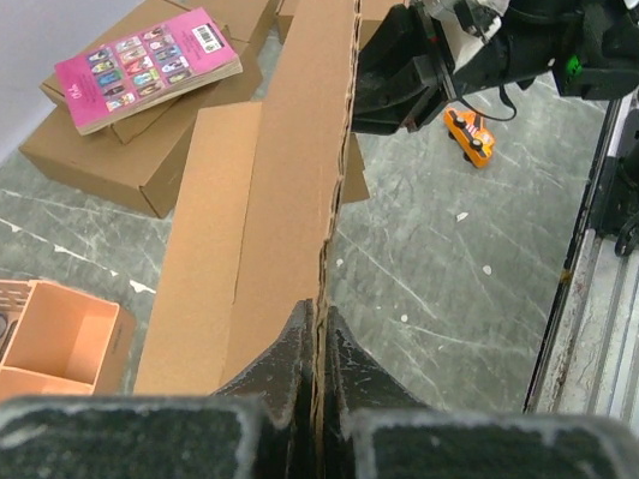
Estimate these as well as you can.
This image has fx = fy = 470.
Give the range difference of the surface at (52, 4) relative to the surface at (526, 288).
163 millimetres
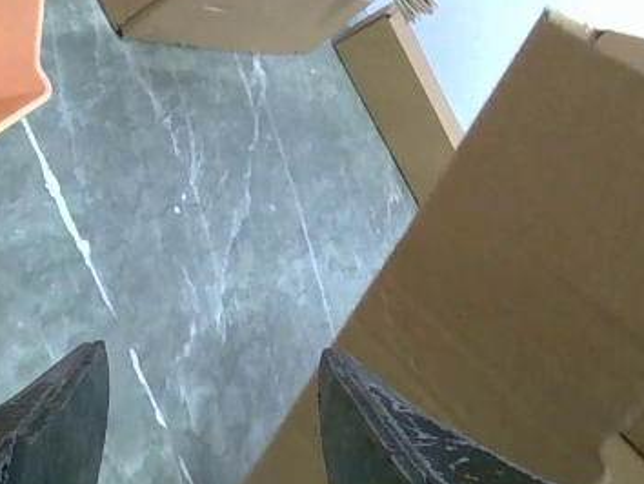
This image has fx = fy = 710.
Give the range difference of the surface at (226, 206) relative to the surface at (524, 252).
193 millimetres
